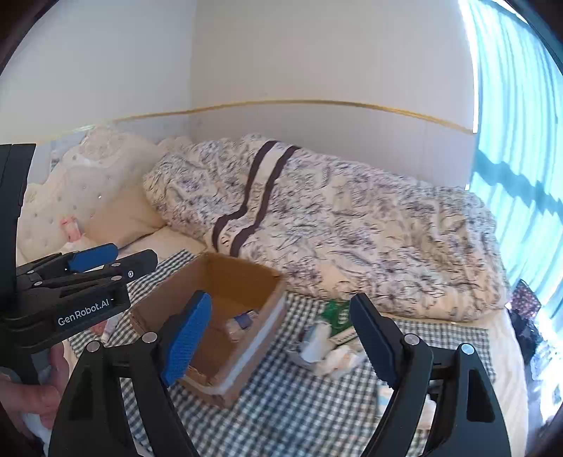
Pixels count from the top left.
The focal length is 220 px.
Q1. Which of the spot at (303, 110) or the spot at (313, 224) is the shorter distance from the camera?
A1. spot at (313, 224)

Q2. From the camera, how far is the spot at (461, 287)? In mm, please. Just the number.
A2. 433

Q3. I'm trying to tell which is farther from the camera, the spot at (194, 185) or the spot at (187, 131).
A3. spot at (187, 131)

Q4. Report the depth value at the spot at (353, 108). In mm, please. Just the number.
A4. 1036

